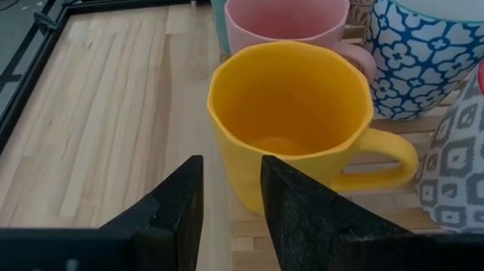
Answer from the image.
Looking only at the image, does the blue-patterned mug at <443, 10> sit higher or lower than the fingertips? higher
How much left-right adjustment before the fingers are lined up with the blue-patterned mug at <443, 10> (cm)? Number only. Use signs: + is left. -16.1
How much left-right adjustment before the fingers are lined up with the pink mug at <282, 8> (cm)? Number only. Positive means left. -5.0
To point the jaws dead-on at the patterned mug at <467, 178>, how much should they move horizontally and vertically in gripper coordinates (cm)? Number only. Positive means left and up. (-13.0, -3.2)
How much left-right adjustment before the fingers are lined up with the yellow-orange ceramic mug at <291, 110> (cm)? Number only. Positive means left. -4.9
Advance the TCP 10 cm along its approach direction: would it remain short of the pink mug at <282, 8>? yes
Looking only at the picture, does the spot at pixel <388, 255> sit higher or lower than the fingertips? lower
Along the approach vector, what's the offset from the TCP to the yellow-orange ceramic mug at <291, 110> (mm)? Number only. 119
